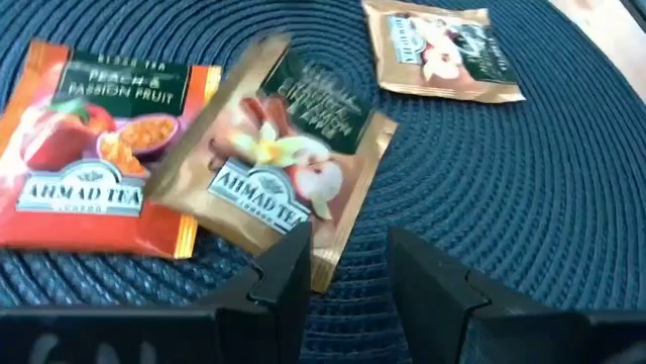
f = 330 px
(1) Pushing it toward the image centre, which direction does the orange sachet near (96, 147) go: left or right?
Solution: right
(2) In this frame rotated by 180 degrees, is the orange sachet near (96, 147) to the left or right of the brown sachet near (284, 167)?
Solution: right
